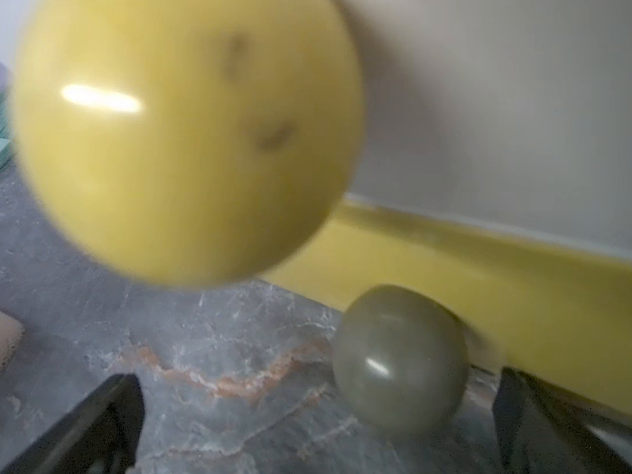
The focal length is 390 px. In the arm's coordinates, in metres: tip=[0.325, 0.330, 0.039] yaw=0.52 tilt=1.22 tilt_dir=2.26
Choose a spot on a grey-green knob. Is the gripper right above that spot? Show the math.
Grey-green knob: at (400, 369)
Where the gripper would land: (350, 425)
Offset right in the picture ≈ 0.025 m
Offset up in the picture ≈ 0.001 m
Picture right, in the arm's axes = (cos(yaw), sin(yaw)) = (cos(0.52), sin(0.52)) = (0.868, 0.497)
Picture up, in the arm's axes = (-sin(yaw), cos(yaw)) = (-0.497, 0.868)
Move = offset right × picture right + offset up × picture up = 0.025 × (0.868, 0.497) + 0.001 × (-0.497, 0.868) = (0.021, 0.013) m
Goal = tip + move = (0.325, 0.330) + (0.021, 0.013) = (0.346, 0.343) m
Length of the move = √(0.021² + 0.013²) = 0.025 m
Lined up (within 0.02 m)? 0.025 ≥ 0.02, so no
